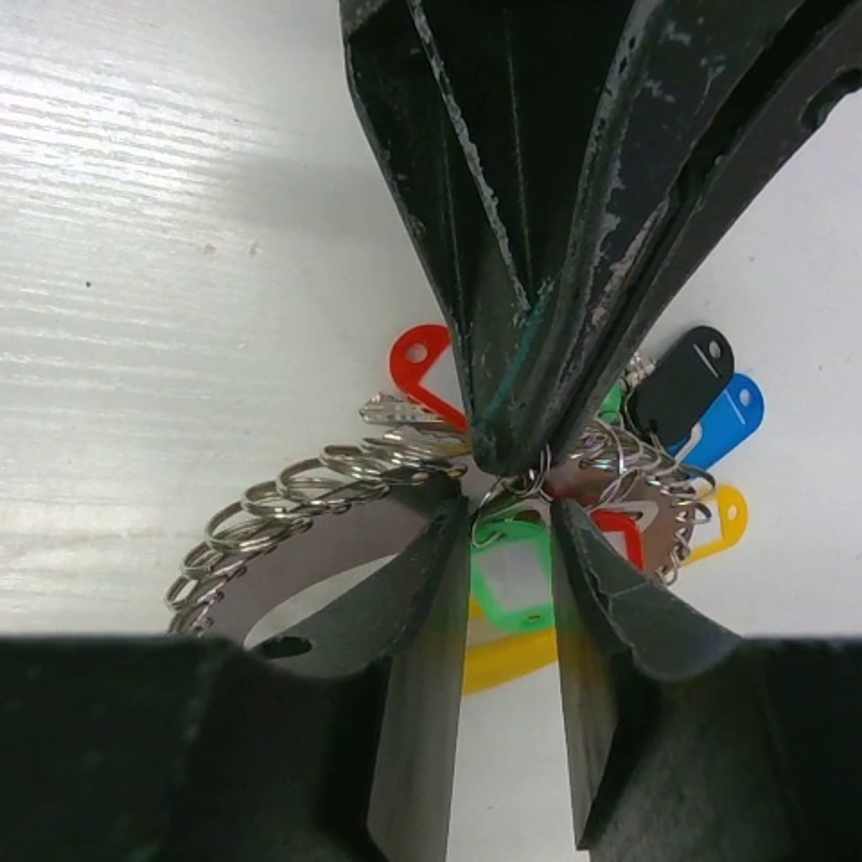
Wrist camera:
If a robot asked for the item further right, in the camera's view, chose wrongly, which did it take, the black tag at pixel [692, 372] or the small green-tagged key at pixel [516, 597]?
the small green-tagged key
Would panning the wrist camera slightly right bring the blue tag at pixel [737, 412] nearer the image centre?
yes
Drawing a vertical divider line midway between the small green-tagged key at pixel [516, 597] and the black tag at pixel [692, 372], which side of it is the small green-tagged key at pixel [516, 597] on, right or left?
left
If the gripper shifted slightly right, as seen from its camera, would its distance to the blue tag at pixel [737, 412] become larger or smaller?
smaller
